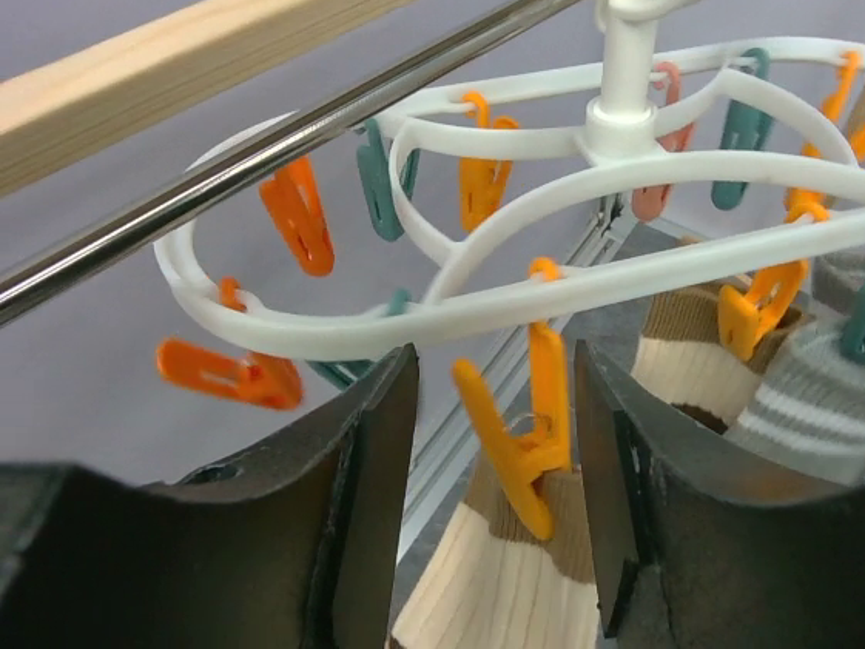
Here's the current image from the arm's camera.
Swiping the orange clip at pixel (748,316) away from the gripper: right or left, from the camera's view? right
In a horizontally flipped print of this photo, which half, left or right, should you tell a friend to check for the orange clip at pixel (748,316)? left
If someone wants to set a spoon beside the grey sock at pixel (834,418) on the side opposite the gripper, which side, right or left, in the camera's view should they use? right
